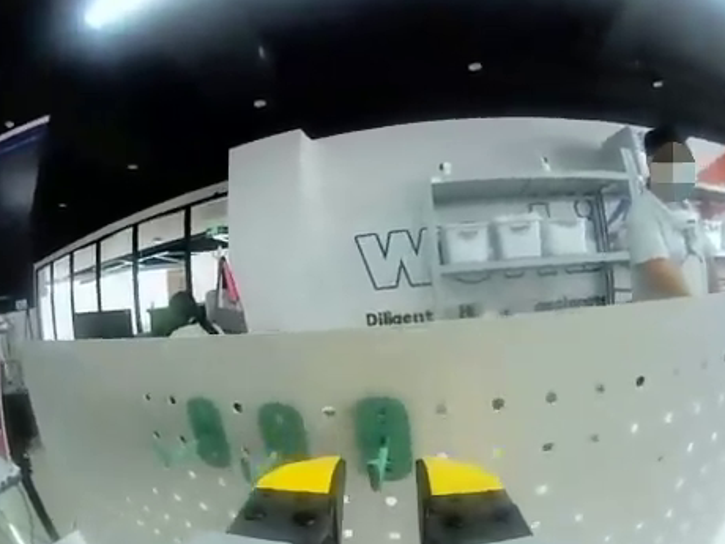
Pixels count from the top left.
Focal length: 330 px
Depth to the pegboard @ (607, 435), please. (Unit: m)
Approx. 0.1m
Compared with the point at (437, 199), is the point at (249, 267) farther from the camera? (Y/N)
Y
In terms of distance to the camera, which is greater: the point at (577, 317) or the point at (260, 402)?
The point at (260, 402)
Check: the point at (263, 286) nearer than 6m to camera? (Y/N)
Y
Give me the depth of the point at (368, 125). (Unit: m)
Approx. 2.8m
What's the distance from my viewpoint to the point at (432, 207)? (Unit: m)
Approx. 2.0m
